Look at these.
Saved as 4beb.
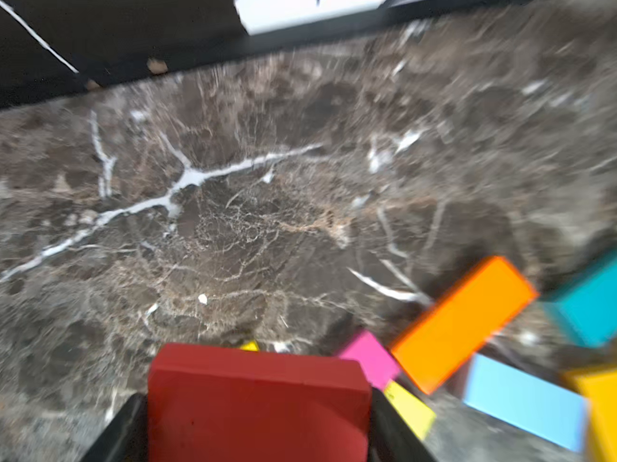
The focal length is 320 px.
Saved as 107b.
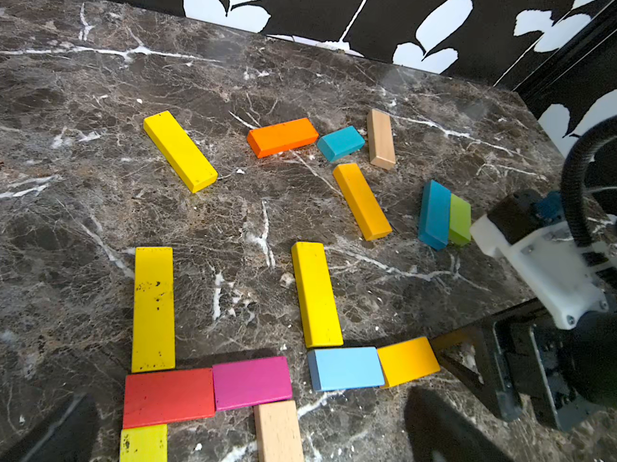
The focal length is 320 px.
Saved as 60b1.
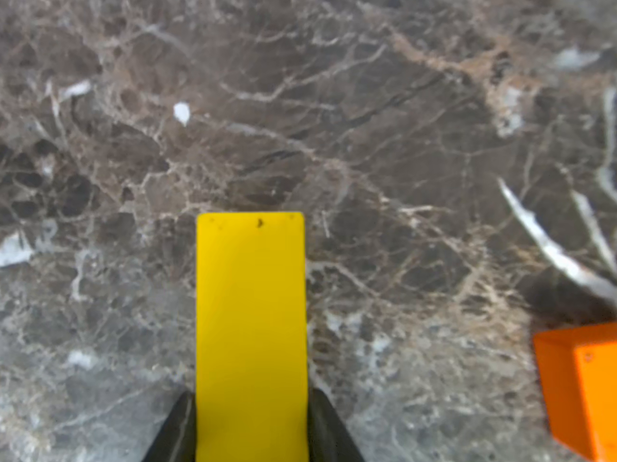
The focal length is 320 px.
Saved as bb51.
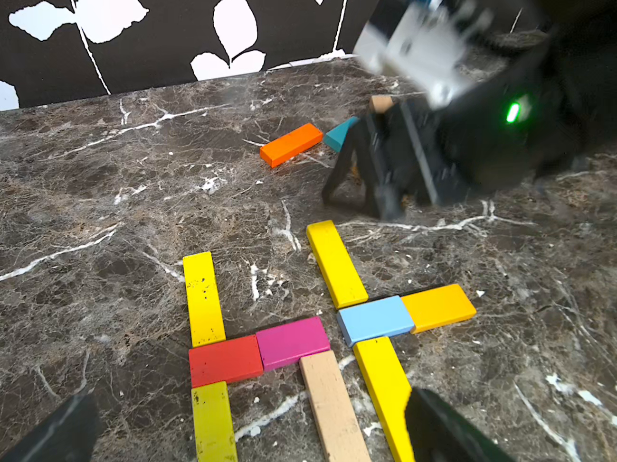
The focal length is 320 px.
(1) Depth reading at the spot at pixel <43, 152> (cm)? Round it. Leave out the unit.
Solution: 39
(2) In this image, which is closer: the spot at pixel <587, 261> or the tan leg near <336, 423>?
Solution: tan leg near <336, 423>
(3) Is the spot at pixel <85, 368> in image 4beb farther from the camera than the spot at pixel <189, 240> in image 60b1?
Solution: Yes.
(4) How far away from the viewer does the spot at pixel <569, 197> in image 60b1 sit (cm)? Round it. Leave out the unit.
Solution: 12
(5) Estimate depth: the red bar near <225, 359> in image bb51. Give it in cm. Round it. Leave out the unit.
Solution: 26
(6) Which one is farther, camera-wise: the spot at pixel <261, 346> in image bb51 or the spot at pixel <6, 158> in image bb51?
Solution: spot at pixel <6, 158> in image bb51
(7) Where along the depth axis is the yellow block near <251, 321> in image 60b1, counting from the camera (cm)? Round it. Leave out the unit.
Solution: 8
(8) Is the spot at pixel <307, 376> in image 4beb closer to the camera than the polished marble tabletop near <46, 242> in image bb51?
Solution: Yes.
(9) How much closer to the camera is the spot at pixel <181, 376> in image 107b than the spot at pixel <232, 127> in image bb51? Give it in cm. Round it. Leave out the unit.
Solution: 25
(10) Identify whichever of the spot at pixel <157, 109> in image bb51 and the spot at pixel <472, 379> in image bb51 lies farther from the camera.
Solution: spot at pixel <157, 109> in image bb51
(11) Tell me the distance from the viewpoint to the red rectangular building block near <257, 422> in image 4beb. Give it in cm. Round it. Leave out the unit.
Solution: 9
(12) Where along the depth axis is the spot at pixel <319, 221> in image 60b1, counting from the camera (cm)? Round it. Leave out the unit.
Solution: 10
